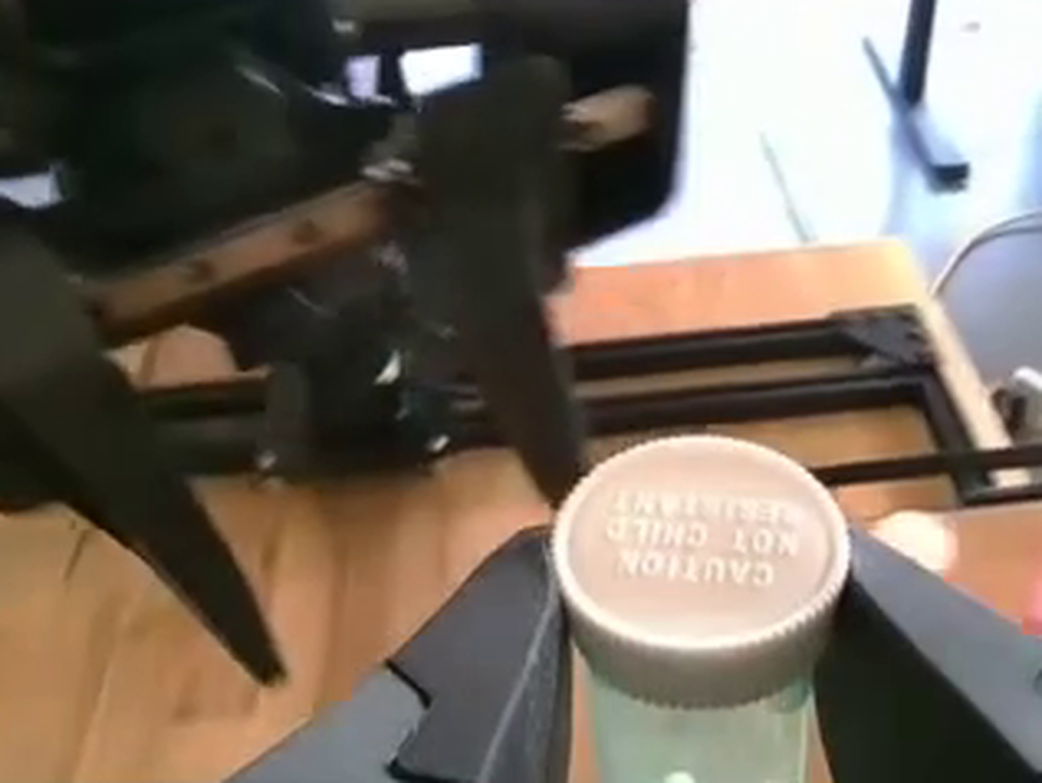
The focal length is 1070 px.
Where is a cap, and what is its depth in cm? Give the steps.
Pixel: (701, 554)
Endpoints: (557, 572), (846, 572)
Size in pixels = 846 − 557 = 289 px
Real size ≈ 2.5 cm
Distance from the camera = focal length × real size ÷ size in pixels = 1070 × 2.5 ÷ 289 = 9.3 cm
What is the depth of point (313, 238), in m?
0.181
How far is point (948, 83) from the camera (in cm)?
274.9
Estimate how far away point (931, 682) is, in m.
0.072
